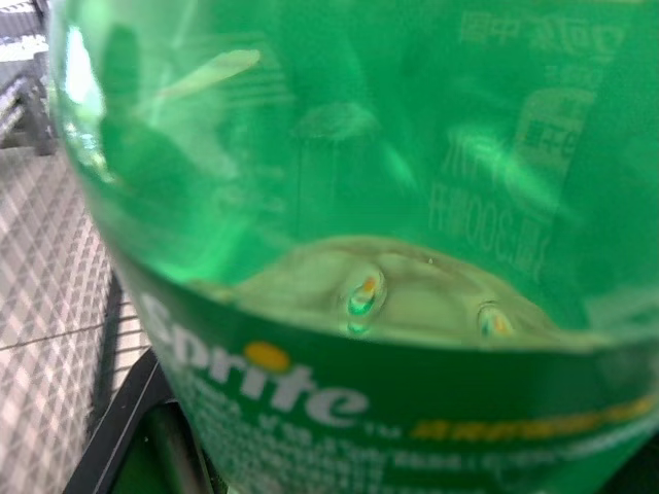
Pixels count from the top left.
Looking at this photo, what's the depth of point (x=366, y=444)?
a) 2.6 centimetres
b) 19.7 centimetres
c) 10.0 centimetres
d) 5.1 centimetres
d)
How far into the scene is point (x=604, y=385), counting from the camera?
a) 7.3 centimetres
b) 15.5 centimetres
a)
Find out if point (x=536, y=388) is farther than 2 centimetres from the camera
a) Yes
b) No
a)
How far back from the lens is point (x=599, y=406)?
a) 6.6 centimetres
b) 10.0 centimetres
a)
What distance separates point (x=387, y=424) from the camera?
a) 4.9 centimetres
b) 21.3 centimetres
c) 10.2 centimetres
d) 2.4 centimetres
a)
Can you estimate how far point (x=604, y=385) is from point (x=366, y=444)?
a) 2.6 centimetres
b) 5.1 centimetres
b)
